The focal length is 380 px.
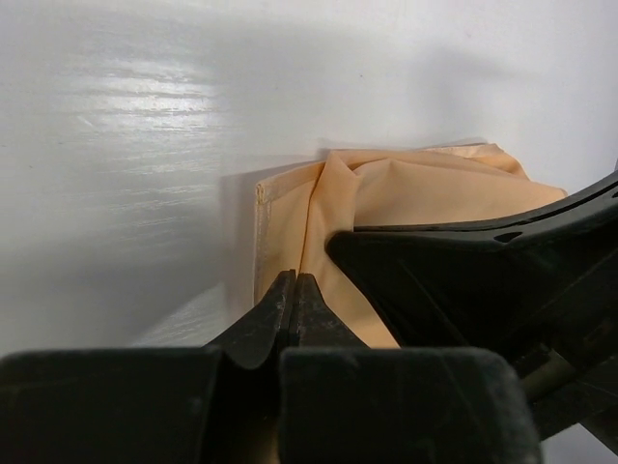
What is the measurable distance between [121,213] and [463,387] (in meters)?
0.118

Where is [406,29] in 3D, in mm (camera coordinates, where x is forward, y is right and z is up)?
(184, 46, 102)

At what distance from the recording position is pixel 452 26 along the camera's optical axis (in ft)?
0.679

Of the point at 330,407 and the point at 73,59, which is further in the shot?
the point at 73,59

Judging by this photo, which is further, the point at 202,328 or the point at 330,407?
the point at 202,328

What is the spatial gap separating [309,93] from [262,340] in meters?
0.112

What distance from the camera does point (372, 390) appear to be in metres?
0.031

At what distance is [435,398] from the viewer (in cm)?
3.1

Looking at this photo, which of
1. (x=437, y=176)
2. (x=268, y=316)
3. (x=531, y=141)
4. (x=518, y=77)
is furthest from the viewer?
(x=531, y=141)

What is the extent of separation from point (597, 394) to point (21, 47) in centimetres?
17.7

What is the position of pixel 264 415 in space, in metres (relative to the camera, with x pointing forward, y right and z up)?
(0.056, -0.007, -0.026)

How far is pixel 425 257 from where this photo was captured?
5.64 inches

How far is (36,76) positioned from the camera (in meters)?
0.099

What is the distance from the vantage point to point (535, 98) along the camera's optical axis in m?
0.300

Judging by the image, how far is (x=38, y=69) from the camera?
98 millimetres

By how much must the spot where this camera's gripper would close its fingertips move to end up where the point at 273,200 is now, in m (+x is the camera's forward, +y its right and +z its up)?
(0.006, -0.010, 0.031)

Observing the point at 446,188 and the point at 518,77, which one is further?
the point at 518,77

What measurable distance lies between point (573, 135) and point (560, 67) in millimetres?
97

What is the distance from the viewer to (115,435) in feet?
0.097

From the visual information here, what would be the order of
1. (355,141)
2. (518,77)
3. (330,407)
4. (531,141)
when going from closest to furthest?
1. (330,407)
2. (355,141)
3. (518,77)
4. (531,141)

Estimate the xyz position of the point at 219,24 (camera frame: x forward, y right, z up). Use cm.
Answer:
(12.6, -3.1, 7.1)

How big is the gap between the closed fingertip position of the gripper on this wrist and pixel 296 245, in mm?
24

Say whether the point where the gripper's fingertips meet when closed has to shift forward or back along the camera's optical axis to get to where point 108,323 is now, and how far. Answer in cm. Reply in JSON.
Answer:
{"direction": "back", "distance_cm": 2.3}

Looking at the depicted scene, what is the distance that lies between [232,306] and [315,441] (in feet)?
0.441

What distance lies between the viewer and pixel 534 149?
32.6cm

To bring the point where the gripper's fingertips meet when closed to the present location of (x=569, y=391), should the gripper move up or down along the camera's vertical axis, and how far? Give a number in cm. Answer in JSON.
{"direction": "down", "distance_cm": 2.7}

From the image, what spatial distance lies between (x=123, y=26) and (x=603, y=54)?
45.8 centimetres
